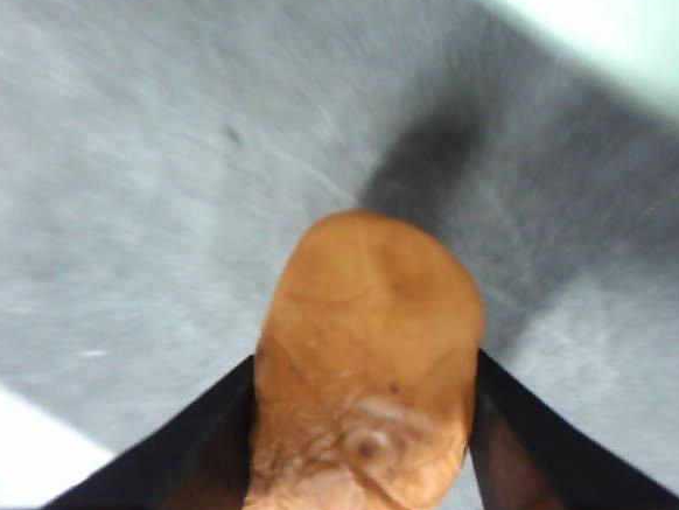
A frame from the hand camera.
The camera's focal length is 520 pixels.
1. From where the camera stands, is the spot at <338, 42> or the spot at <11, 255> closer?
spot at <338, 42>
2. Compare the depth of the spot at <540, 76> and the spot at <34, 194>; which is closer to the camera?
spot at <540, 76>
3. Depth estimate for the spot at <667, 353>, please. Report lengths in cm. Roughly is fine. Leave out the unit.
15
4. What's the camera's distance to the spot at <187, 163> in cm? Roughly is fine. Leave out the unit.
16
